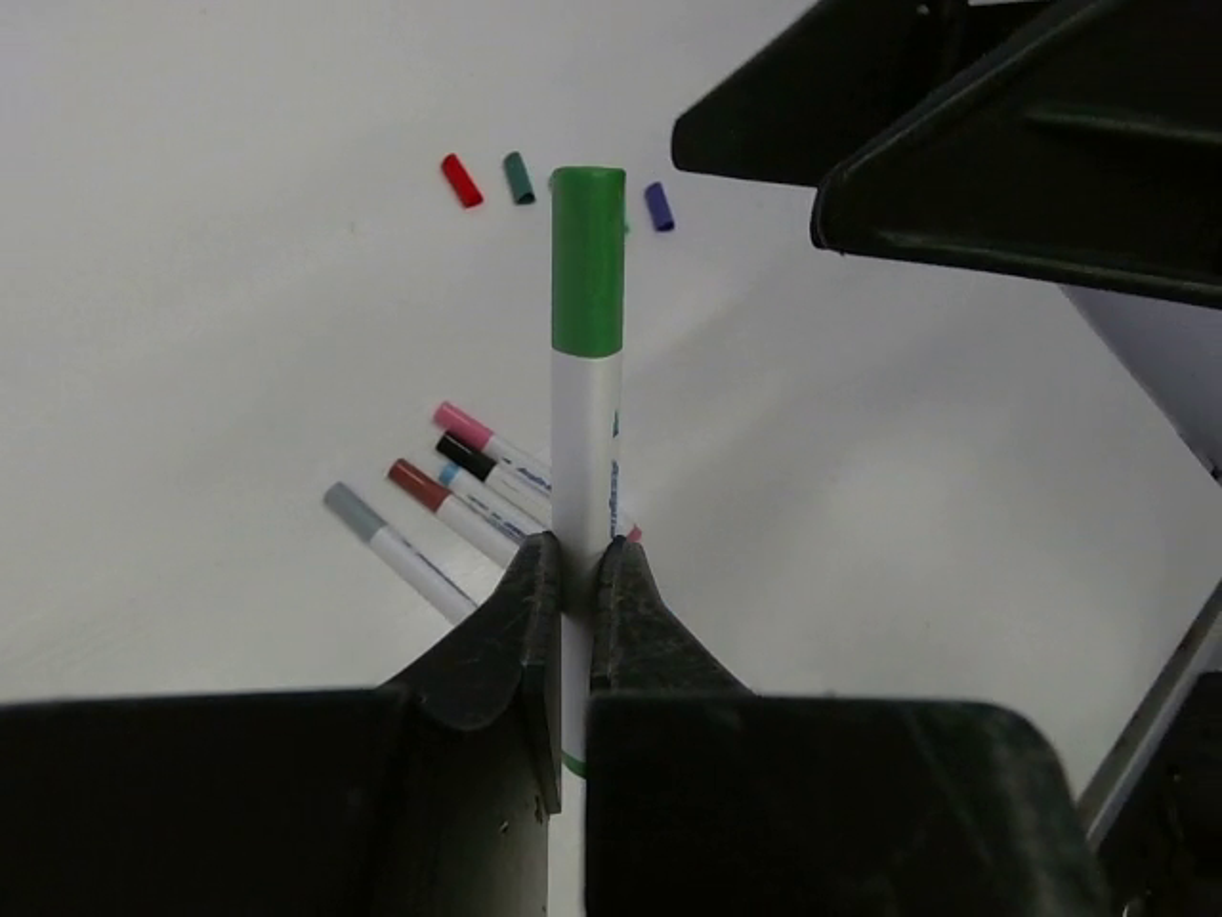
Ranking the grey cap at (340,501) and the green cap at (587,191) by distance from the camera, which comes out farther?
The grey cap
